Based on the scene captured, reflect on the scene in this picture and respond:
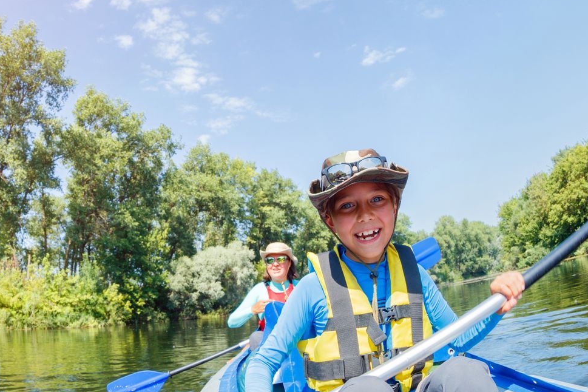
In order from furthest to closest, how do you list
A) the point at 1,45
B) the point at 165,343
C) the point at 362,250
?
the point at 1,45 > the point at 165,343 > the point at 362,250

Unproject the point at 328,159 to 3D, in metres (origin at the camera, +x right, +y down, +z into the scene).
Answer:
(0.12, -0.14, 2.17)

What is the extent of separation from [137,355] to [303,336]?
8111 mm

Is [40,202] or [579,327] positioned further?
[40,202]

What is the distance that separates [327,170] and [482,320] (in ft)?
2.66

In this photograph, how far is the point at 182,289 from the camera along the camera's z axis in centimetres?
2418

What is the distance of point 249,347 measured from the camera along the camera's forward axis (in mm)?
4559

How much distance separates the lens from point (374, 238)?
2127mm

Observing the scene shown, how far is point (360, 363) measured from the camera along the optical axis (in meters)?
2.03

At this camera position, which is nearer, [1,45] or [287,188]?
[1,45]

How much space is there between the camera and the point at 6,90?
19335mm

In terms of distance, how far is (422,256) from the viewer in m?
2.92

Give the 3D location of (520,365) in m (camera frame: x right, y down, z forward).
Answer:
(2.08, 1.59, 5.49)

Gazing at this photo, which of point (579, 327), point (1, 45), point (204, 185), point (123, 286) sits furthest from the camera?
point (204, 185)

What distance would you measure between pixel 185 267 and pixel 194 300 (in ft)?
5.03

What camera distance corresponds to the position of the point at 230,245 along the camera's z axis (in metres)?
26.8

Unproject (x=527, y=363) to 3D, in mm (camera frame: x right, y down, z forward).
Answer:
(2161, 1583, 5572)

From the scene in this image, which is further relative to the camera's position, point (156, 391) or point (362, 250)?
point (156, 391)

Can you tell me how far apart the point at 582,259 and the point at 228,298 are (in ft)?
58.3

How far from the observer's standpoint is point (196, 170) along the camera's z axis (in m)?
35.9

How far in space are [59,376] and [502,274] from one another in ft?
20.2

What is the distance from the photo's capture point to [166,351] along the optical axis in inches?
399

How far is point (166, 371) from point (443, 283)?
67.5 m
